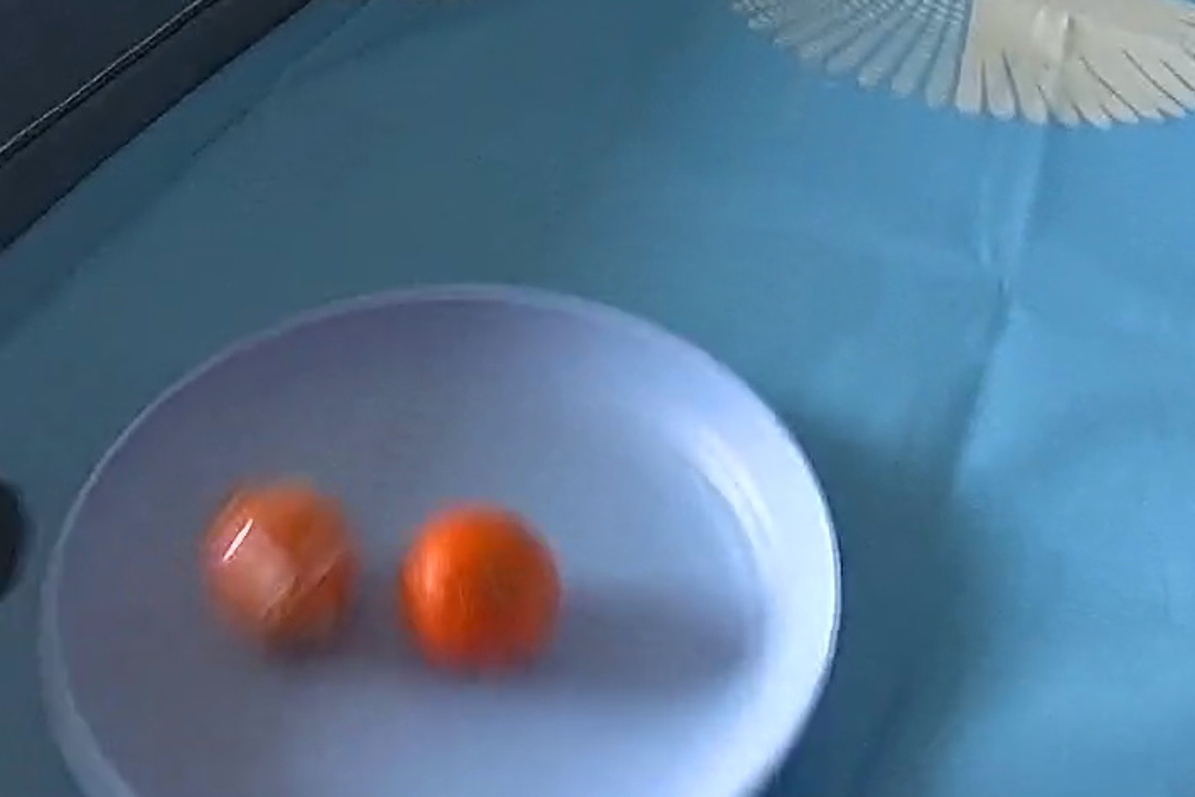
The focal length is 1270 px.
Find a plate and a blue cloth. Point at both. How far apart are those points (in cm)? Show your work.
Plate: at (744, 676), depth ≈ 29.3 cm
Blue cloth: at (1064, 356), depth ≈ 38.1 cm
Gap in the image plane ≈ 14.5 cm
Depth gap = 38.1 − 29.3 = 8.8 cm
Distance = √(gap in the image plane² + depth gap²) = √(14.5² + 8.8²) = 17.0 cm
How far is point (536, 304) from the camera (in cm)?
35.2
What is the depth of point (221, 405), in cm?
33.2
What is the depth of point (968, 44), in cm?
49.8
